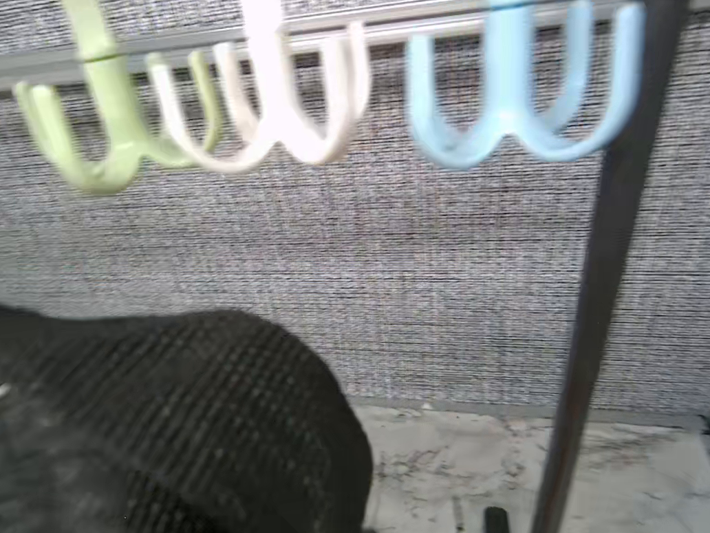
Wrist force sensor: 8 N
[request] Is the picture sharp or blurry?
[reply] The picture is somewhat blurry, with soft edges on the nearby objects.
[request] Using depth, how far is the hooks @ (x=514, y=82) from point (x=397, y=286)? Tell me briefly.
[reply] Roughly 0.479 m.
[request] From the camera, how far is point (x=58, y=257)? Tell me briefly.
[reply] Close to 0.716 m.
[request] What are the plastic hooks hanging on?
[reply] They are hanging on a horizontal metal rail near the top of the view.
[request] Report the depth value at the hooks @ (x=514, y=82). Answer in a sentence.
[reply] I'd estimate 0.148 m.
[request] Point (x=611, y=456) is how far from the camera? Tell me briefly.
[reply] Around 0.569 m.
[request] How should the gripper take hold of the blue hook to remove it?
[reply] Grip its central stem and lift gently.
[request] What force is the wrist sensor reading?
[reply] The wrist force sensor reads 8 N.
